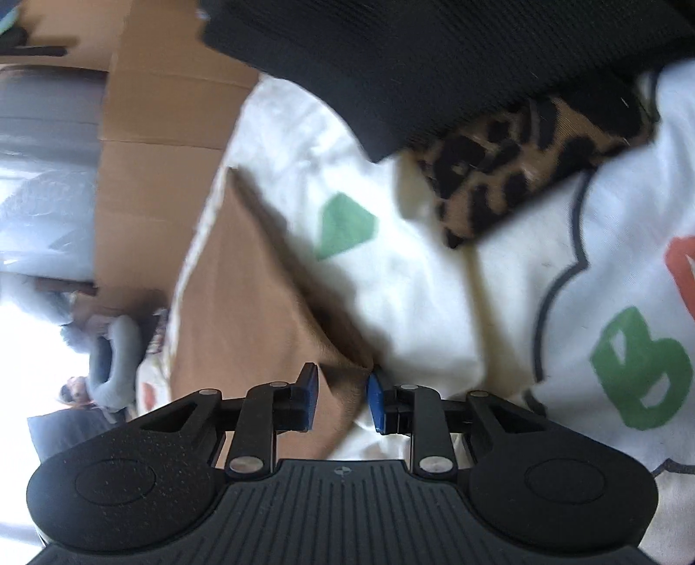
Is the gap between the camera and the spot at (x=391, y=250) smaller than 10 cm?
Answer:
No.
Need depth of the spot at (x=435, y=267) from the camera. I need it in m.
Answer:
0.124 m.
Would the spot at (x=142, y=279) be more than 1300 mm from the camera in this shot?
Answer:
No.
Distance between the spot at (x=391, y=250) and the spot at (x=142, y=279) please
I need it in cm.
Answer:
77.7 cm.
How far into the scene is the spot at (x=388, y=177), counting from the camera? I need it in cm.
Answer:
14.5 cm.
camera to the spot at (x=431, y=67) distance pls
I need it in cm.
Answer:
9.0 cm.
